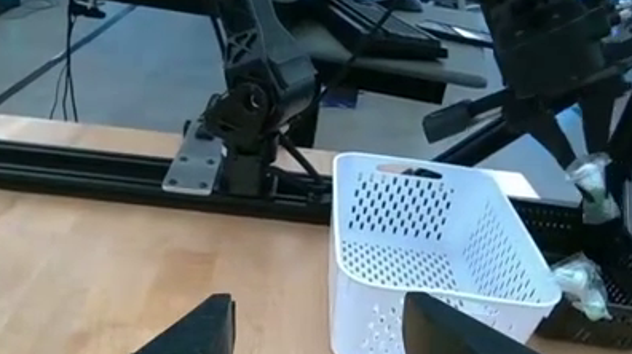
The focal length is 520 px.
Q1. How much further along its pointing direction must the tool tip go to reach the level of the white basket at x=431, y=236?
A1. 14.7 inches.

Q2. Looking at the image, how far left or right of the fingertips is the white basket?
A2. 5.9 inches to the right.

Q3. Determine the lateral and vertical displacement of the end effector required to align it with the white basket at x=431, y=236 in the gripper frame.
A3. 5.9 inches to the right and 5.2 inches down.

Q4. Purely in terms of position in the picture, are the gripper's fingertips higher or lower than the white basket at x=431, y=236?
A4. Lower.

